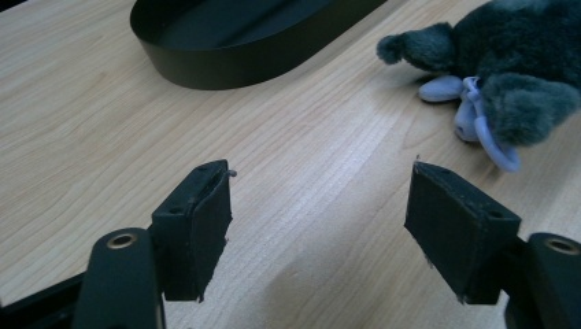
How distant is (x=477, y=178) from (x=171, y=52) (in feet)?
0.615

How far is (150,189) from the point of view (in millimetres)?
161

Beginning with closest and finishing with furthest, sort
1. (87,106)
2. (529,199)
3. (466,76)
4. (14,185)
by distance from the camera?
(529,199) < (466,76) < (14,185) < (87,106)

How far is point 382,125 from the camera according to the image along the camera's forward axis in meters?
0.166

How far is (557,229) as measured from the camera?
0.121 meters

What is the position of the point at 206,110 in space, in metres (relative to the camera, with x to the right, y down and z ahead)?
(-0.055, -0.035, 0.193)

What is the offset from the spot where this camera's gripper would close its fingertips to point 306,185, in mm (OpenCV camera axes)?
(-2, 3, 36)

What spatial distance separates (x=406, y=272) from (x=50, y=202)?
0.616 feet

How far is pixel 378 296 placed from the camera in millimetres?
115

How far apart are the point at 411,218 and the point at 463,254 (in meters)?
0.025

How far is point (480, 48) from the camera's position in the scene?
0.141 meters

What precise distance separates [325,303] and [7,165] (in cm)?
21.3

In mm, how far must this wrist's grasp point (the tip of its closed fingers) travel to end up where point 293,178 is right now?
40

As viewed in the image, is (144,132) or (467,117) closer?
(467,117)

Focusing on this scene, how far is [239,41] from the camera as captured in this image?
9.14 inches

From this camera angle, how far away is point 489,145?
121 millimetres

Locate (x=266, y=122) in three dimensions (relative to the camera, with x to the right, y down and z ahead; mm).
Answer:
(-15, -25, 179)

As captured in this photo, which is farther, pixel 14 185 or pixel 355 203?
pixel 14 185

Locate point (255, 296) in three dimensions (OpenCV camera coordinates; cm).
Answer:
(-1.4, 5.4, 12.1)

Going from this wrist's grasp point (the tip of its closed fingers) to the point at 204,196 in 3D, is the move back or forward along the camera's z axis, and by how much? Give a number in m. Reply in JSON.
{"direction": "back", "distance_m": 0.035}

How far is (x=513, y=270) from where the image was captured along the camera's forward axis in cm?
6.4

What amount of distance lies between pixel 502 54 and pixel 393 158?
0.217 feet

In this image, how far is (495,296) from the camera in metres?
0.070

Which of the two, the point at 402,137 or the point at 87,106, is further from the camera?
the point at 87,106

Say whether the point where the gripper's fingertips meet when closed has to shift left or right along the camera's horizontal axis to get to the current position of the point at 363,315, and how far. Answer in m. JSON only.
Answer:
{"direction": "right", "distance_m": 0.018}

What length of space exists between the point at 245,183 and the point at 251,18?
16.3 cm

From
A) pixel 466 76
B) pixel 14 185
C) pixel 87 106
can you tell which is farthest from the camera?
pixel 87 106
